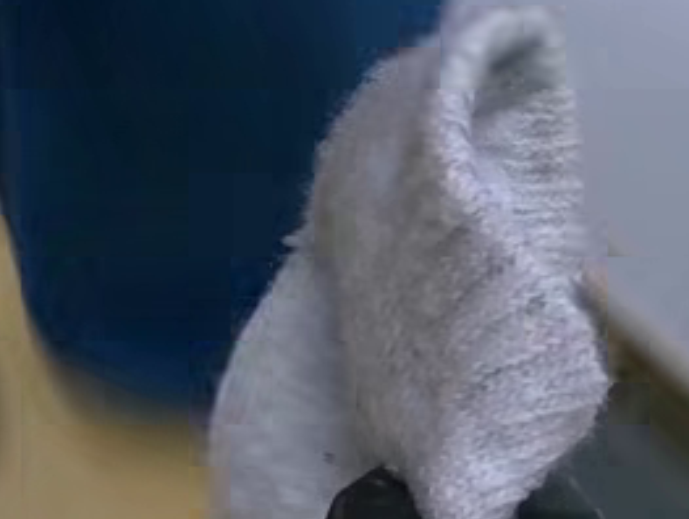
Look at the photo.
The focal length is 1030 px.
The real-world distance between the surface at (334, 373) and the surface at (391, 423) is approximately 1.5 centimeters.
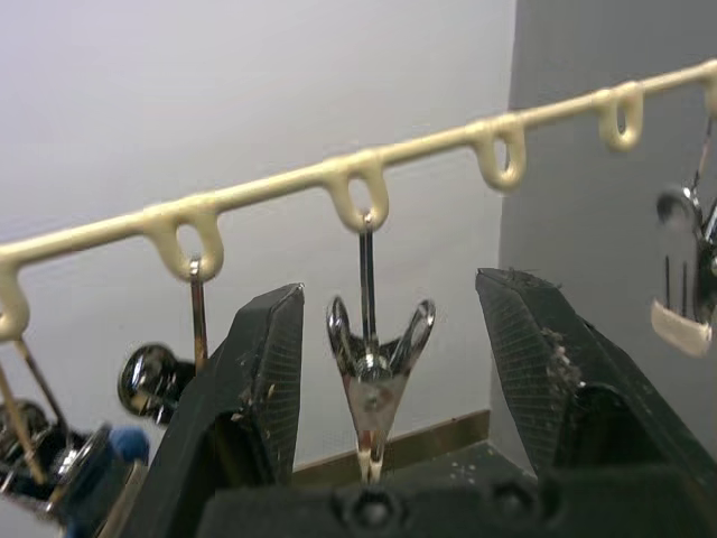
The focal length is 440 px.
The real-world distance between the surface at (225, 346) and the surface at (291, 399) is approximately 2.1 centimeters.
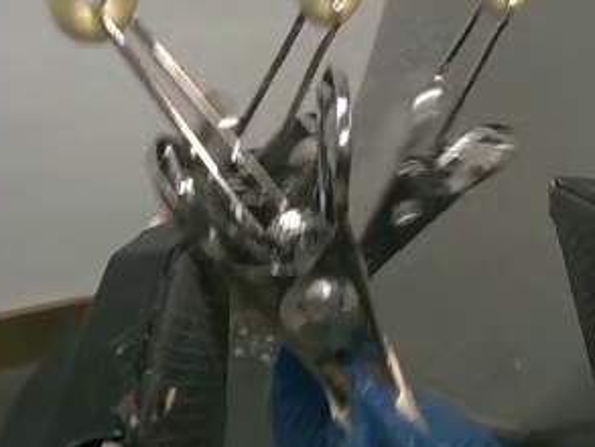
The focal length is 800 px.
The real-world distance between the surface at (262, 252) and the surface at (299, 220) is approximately 0.6 centimeters.
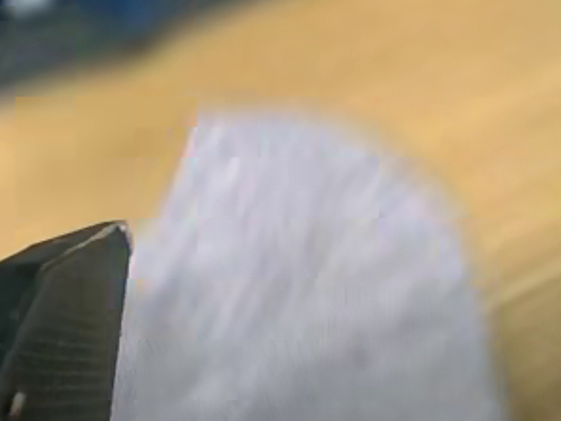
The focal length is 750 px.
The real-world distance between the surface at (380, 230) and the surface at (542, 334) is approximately 4.1 centimeters.
